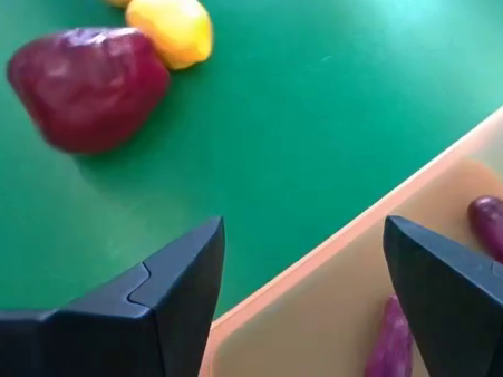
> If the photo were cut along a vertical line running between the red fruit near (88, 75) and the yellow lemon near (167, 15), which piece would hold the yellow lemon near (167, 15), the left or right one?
Right.
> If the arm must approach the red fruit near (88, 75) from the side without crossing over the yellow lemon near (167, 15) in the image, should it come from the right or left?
Left.
